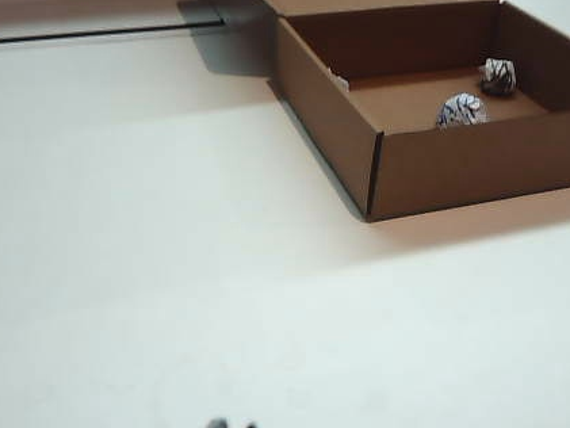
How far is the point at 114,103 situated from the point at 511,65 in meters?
0.321

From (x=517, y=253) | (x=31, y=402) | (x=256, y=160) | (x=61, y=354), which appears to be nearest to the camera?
(x=31, y=402)

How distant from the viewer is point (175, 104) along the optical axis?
480 mm

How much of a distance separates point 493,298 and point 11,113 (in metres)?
0.363

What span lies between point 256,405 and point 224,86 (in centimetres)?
30.6

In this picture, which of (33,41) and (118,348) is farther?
(33,41)

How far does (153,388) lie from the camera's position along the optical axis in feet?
0.911

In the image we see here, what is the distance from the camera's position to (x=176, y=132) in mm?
449

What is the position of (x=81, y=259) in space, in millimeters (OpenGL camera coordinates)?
(-111, -25, -341)

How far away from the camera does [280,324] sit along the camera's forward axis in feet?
1.013

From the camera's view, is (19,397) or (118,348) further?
(118,348)

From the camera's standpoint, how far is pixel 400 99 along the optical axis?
0.499m

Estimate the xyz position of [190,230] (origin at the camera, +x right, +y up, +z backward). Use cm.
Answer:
(-5.6, -1.0, -36.3)

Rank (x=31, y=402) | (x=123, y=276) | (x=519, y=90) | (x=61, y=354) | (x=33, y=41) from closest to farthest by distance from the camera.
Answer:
(x=31, y=402) → (x=61, y=354) → (x=123, y=276) → (x=519, y=90) → (x=33, y=41)

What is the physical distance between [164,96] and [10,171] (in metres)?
0.136

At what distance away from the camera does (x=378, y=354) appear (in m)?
0.296

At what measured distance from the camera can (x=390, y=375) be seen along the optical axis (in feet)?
0.940

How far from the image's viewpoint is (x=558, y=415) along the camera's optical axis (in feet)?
0.896

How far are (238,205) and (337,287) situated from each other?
9.1 centimetres

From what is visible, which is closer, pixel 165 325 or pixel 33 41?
pixel 165 325

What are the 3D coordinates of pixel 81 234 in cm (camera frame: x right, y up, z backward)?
(-11.7, -1.2, -35.7)

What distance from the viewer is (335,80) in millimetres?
389

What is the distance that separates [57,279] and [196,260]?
0.240 ft
